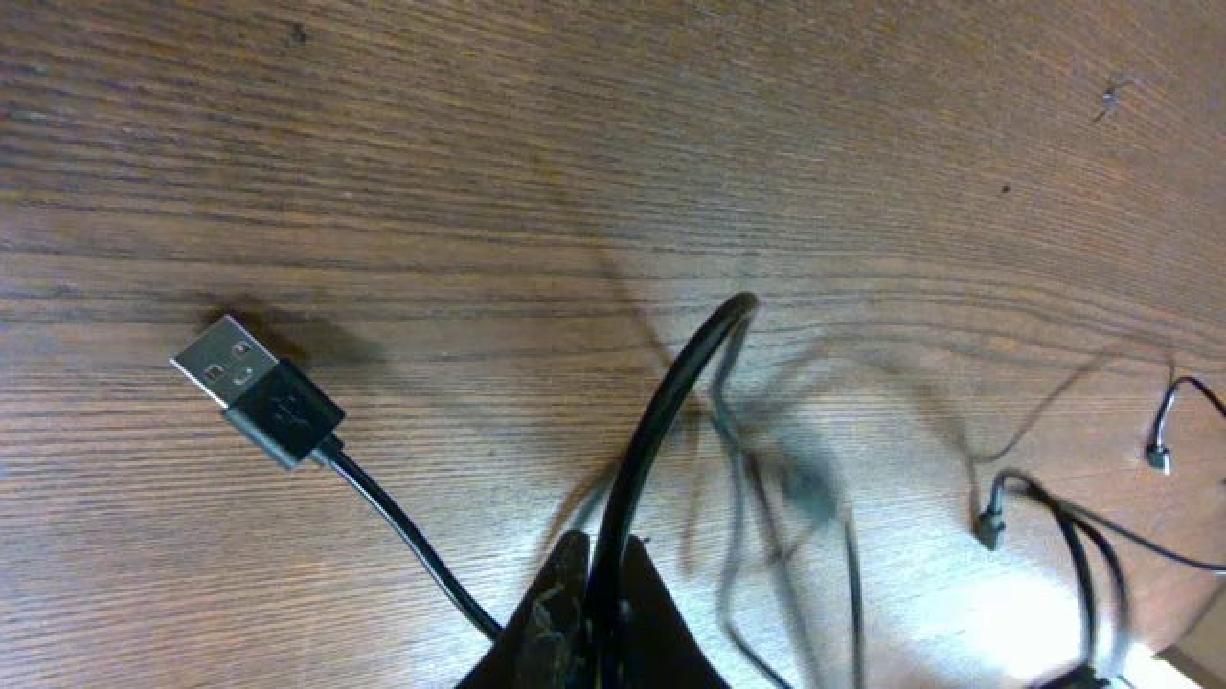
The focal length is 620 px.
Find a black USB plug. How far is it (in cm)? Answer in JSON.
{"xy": [282, 412], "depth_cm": 11.9}
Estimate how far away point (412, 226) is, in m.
0.124
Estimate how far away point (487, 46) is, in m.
0.116
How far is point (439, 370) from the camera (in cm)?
14.0
